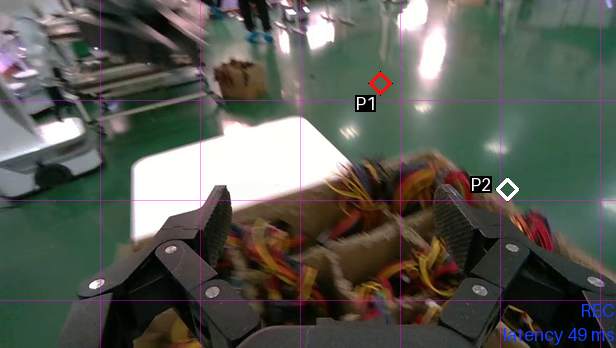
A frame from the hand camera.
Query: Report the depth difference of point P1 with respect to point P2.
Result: ~3.3 ft
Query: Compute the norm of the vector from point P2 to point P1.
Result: ~4.3 ft
